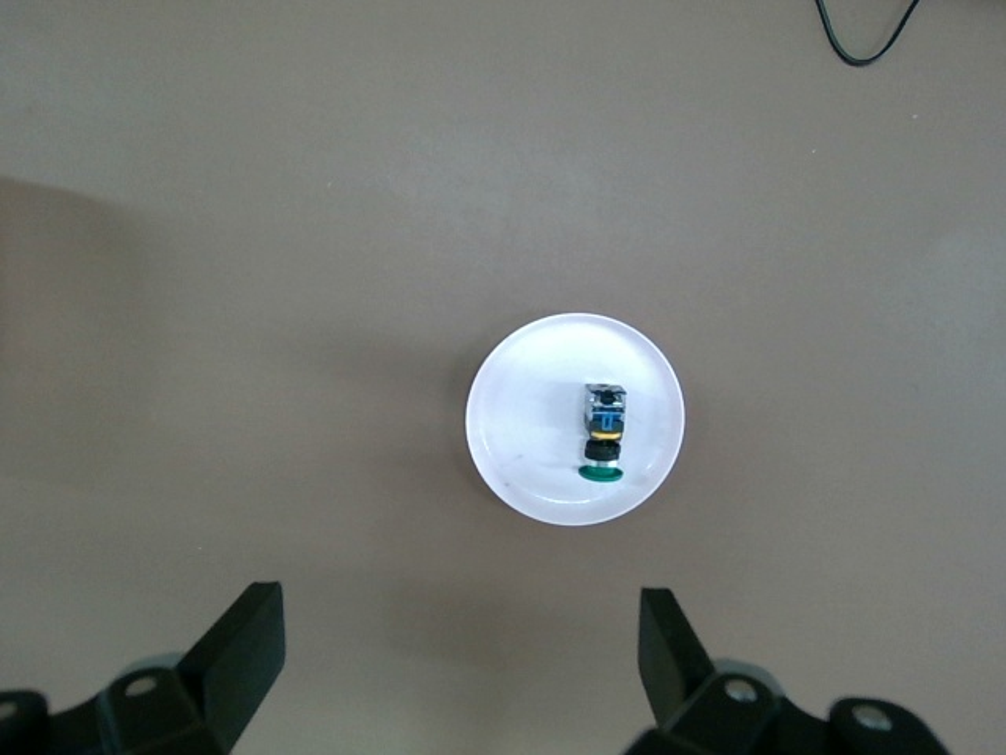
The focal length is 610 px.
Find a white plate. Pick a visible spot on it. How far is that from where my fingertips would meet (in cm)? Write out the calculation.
Where the fingertips would meet: at (466, 601), depth ≈ 16.4 cm
White plate: at (525, 400), depth ≈ 53.0 cm
Forward = object depth - fingertip depth = 53.0 - 16.4 = 36.6 cm
Right of the fingertips ≈ 2.7 cm
Down from the fingertips ≈ -4.2 cm
Total distance = √(forward² + right² + down²) = √(36.6² + 2.7² + (-4.2)²) = 36.9 cm
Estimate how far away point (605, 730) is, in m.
0.592
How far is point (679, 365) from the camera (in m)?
0.528
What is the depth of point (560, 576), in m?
0.563
